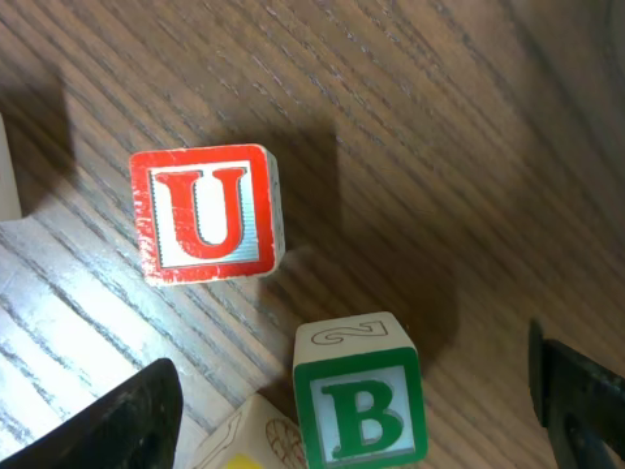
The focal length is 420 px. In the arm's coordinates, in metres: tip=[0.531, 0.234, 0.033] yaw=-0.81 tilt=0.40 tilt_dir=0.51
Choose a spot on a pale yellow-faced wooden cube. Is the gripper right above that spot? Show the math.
Pale yellow-faced wooden cube: at (255, 440)
Where the gripper would land: (342, 376)
Error right in the image ~ -0.021 m
Error up in the image ~ -0.020 m
Image right, in the arm's axes = (cos(yaw), sin(yaw)) = (cos(-0.81), sin(-0.81)) = (0.689, -0.724)
Image up, in the arm's axes = (-sin(yaw), cos(yaw)) = (0.724, 0.689)
Move = error right * image right + error up * image up = -0.021 * (0.689, -0.724) + (-0.020) * (0.724, 0.689) = (-0.029, 0.001) m
Target = tip + move = (0.531, 0.234) + (-0.029, 0.001) = (0.502, 0.235) m
Distance to move = sqrt((-0.029)**2 + 0.001**2) = 0.029 m
Lined up (within 0.02 m)? 0.029 >= 0.02, so no
